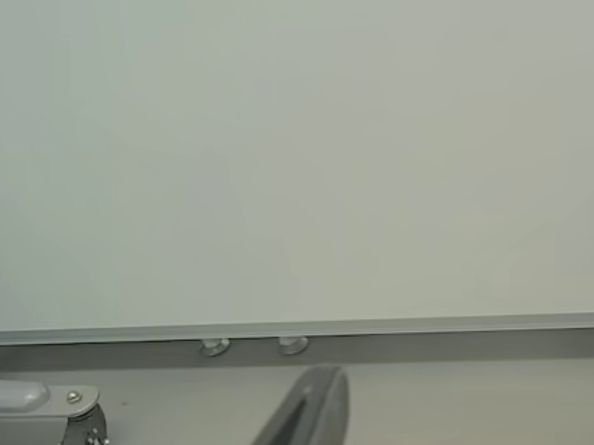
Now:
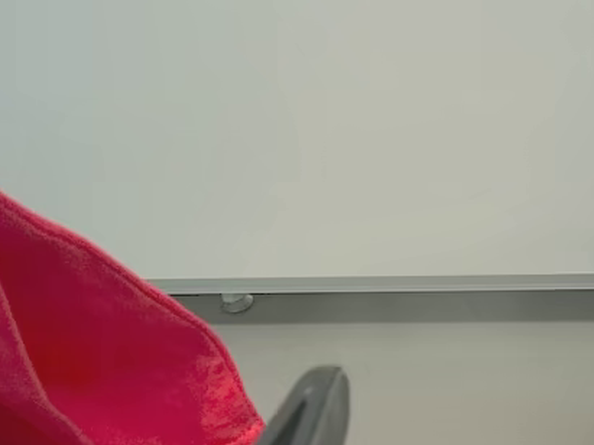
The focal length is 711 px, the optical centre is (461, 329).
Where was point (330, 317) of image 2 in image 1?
[381, 357]
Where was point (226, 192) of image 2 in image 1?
[286, 242]
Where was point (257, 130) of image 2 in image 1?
[316, 185]
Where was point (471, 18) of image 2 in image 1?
[515, 77]
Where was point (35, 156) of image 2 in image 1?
[112, 213]
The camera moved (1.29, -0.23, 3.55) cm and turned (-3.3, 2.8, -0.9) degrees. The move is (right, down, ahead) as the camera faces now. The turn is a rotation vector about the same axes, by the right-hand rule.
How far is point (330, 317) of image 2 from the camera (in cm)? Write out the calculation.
Match in image 1: (381, 357)
Lens distortion: small
Corrected for the turn = (381, 357) rotated by (3.3, -2.8, 0.9) degrees = (346, 315)
Disparity in x = 346 - 330 = 16 px
Pixels from centre = 346 - 461 = -115 px
Depth = (focal length * move right - pixels from centre * move ahead) / disparity = (711 * 1.29 - (-115) * 3.55) / 16 = (917.19 - (-408.25)) / 16 = 1325.44 / 16 = 82.8 cm
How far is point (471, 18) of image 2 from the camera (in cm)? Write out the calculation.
Match in image 1: (515, 77)
Lens distortion: small
Corrected for the turn = (515, 77) rotated by (3.3, -2.8, 0.9) degrees = (485, 31)
Disparity in x = 485 - 471 = 14 px
Pixels from centre = 485 - 461 = 24 px
Depth = (focal length * move right - pixels from centre * move ahead) / disparity = (711 * 1.29 - 24 * 3.55) / 14 = (917.19 - 85.2) / 14 = 831.99 / 14 = 59.4 cm
